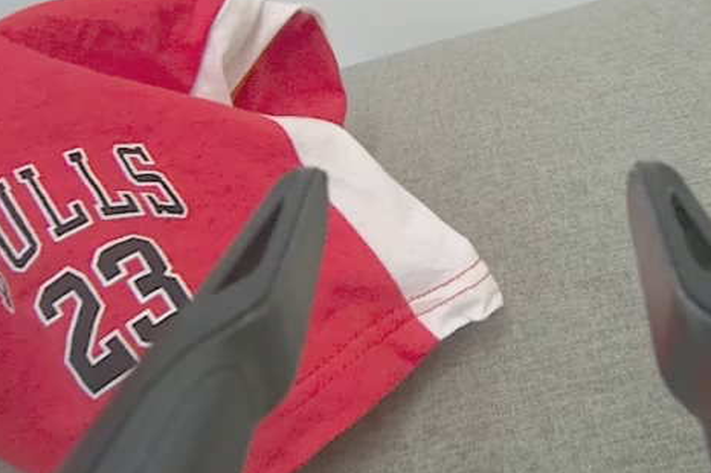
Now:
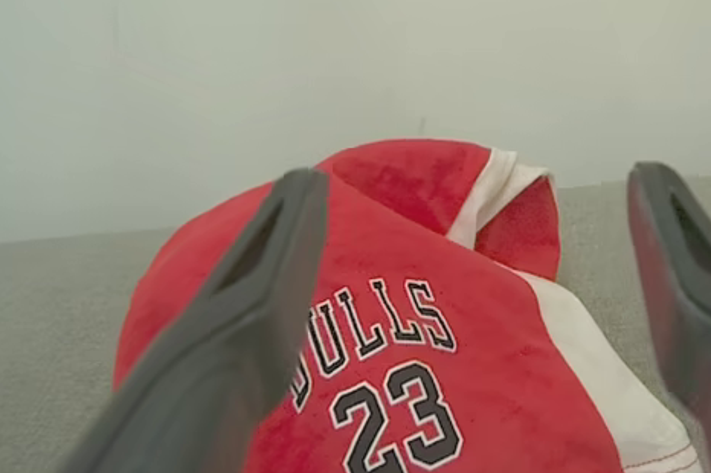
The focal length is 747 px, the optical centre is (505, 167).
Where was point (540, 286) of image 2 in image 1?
[296, 125]
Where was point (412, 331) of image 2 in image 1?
[125, 203]
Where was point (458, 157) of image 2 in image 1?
[186, 2]
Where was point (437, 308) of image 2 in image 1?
[158, 172]
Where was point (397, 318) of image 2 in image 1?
[103, 190]
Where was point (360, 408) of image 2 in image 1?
[70, 297]
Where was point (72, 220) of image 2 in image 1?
out of view
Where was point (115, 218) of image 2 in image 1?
out of view
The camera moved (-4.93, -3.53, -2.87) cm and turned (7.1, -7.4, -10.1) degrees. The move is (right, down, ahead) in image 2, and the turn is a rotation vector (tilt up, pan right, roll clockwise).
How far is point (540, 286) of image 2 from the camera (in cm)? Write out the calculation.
In image 1: (296, 125)
Lens distortion: small
Without the rotation = (296, 125) rotated by (-7.1, 7.4, 10.1) degrees = (399, 191)
Parallax in x = 399 - 540 = -141 px
Pixels from centre = 399 - 505 = -106 px
Depth = (focal length * move right - pixels from centre * move ahead) / parallax = (747 * (-4.93) - (-106) * (-2.87)) / (-141) = (-3682.71 - 304.22) / (-141) = -3986.93 / (-141) = 28.3 cm
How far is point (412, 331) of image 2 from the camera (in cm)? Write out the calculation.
In image 1: (125, 203)
Lens distortion: small
Without the rotation = (125, 203) rotated by (-7.1, 7.4, 10.1) degrees = (228, 236)
Parallax in x = 228 - 412 = -184 px
Pixels from centre = 228 - 505 = -277 px
Depth = (focal length * move right - pixels from centre * move ahead) / parallax = (747 * (-4.93) - (-277) * (-2.87)) / (-184) = (-3682.71 - 794.99) / (-184) = -4477.7 / (-184) = 24.3 cm
